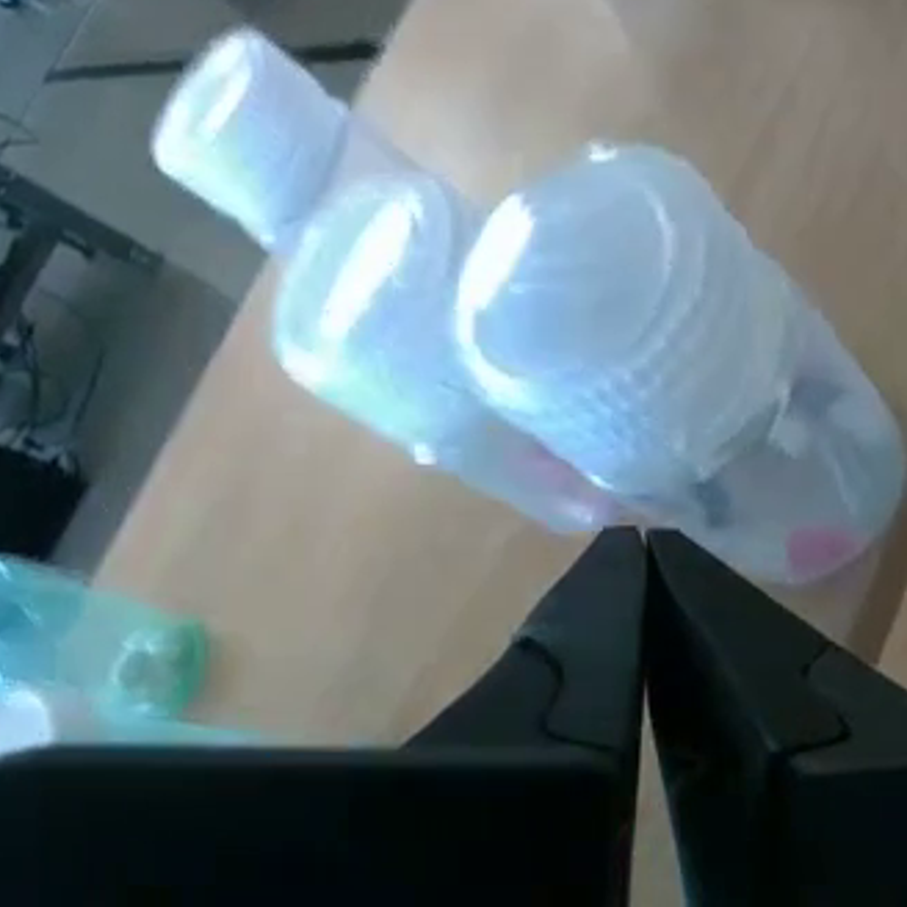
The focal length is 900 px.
If the white cap seen at (x=253, y=123) and the bottle seen at (x=653, y=352) were accidentally swapped, on which side of the white cap seen at (x=253, y=123) would the bottle seen at (x=653, y=352) then be, right or left?
left

Suppose the image is mirrored top-to-bottom; is the white cap seen at (x=253, y=123) then positioned lower in it than the bottle seen at (x=653, y=352)?
yes

Suppose you list the objects from nearest to farthest relative to the camera. Is the white cap seen at (x=253, y=123) listed earlier than the bottle seen at (x=653, y=352)?
no

If you trim the photo inward from its right edge, which gets cut off first, the white cap seen at (x=253, y=123) or the bottle seen at (x=653, y=352)?
the bottle

